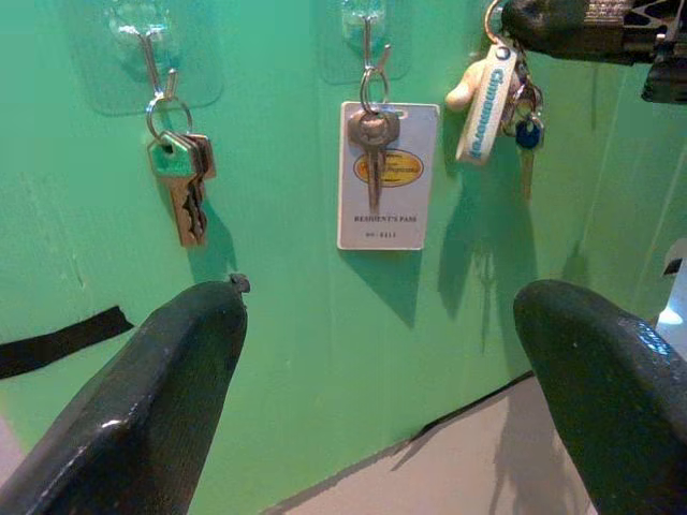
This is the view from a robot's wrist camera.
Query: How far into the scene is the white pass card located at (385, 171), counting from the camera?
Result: About 23.3 centimeters from the camera.
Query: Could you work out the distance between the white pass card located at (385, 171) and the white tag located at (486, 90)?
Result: I get 6.6 centimeters.
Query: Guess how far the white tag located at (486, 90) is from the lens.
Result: 22.5 centimeters.
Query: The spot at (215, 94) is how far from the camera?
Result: Looks like 19.0 centimeters.
